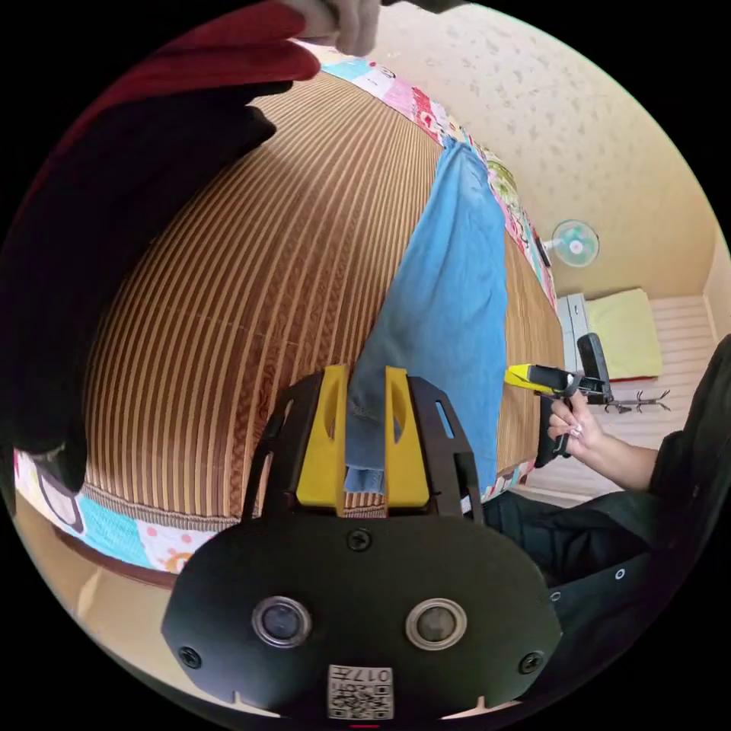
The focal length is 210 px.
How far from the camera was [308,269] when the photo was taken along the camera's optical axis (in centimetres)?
17.0

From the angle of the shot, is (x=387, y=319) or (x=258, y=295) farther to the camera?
(x=387, y=319)

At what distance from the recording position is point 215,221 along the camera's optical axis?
0.395 ft

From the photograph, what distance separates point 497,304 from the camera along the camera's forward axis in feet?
1.15

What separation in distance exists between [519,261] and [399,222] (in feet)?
2.14

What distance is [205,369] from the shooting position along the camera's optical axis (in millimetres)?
122

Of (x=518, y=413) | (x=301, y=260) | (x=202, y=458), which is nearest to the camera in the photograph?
(x=202, y=458)

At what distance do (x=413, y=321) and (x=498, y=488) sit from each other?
38.0cm

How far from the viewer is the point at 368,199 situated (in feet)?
0.71

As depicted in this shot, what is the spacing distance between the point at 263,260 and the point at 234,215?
0.05 meters

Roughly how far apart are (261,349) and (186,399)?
0.215 ft

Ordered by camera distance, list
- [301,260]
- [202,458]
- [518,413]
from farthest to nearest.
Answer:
1. [518,413]
2. [301,260]
3. [202,458]

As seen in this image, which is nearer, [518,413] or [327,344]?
[327,344]

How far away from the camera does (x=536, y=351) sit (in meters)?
0.58

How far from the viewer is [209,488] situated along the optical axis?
0.378ft

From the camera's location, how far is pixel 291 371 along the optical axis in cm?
15.9

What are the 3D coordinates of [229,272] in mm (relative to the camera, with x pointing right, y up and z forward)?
(-107, 77, 131)

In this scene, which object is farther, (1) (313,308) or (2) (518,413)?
(2) (518,413)

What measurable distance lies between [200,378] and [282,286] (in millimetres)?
94

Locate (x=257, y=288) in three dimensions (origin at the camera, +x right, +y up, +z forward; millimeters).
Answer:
(-87, 65, 145)

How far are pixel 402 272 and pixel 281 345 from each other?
0.519ft

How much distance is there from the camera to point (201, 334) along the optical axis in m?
0.12

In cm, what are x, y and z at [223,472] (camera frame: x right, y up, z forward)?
(-10.6, -7.1, 12.3)
